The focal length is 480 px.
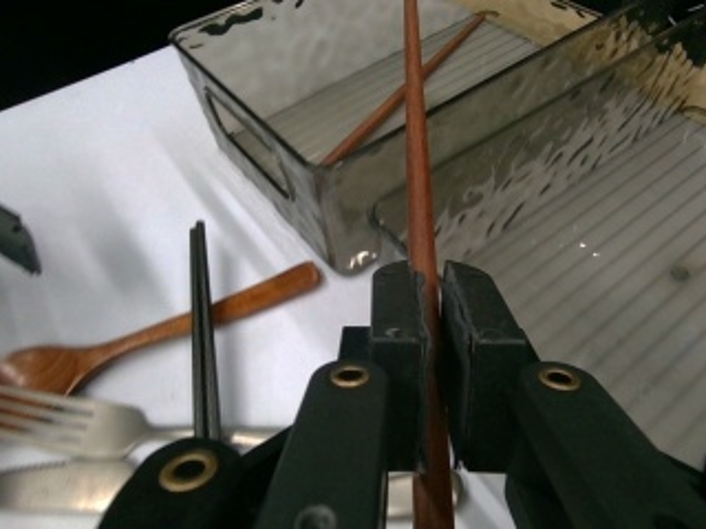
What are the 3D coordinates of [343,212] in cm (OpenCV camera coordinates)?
(-0.4, -2.3, 21.0)

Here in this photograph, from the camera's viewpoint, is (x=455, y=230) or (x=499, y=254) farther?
(x=499, y=254)

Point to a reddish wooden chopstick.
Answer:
(420, 166)

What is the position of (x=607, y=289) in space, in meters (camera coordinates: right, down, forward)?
(0.123, 0.012, 0.224)

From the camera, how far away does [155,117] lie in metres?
0.352

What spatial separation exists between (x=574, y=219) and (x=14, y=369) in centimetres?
28.3

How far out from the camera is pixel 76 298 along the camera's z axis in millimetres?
261

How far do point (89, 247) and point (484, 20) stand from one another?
13.15 inches

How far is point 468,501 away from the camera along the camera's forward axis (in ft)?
0.585

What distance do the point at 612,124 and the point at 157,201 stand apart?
266 millimetres

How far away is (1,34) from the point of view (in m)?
0.394

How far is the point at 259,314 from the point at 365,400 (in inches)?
7.22

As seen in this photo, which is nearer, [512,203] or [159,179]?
[512,203]

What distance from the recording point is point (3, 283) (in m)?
0.274

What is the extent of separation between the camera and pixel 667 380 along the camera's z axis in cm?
19.6

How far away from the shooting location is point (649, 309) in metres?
0.215

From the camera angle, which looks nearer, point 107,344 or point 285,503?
point 285,503

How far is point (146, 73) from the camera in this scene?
39.1 centimetres
